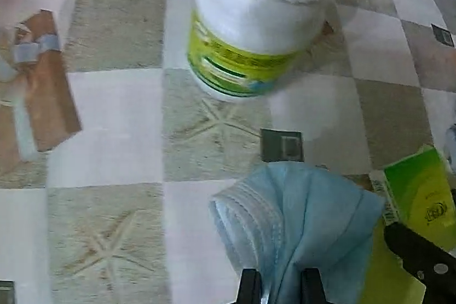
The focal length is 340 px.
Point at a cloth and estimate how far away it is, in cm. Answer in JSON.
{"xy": [291, 218], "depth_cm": 12.5}
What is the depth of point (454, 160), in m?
0.232
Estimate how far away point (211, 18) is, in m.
0.122
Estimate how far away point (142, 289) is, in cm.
15.0
